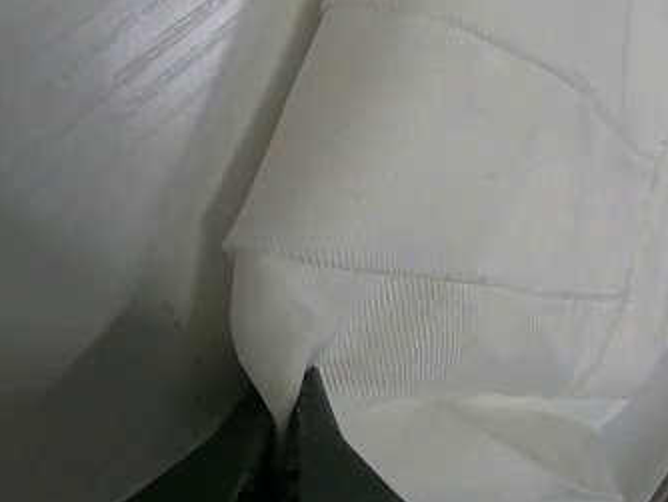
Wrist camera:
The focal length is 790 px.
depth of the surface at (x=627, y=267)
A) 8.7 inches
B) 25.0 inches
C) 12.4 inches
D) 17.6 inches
A) 8.7 inches
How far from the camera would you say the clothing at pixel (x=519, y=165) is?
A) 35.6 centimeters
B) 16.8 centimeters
B) 16.8 centimeters
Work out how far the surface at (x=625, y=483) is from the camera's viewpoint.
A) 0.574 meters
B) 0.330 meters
B) 0.330 meters
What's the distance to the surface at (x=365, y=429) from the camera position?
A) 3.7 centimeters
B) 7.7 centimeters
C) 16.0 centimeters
C) 16.0 centimeters
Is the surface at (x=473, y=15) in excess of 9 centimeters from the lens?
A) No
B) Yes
B) Yes
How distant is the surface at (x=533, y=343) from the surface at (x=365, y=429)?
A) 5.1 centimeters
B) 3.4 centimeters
A) 5.1 centimeters
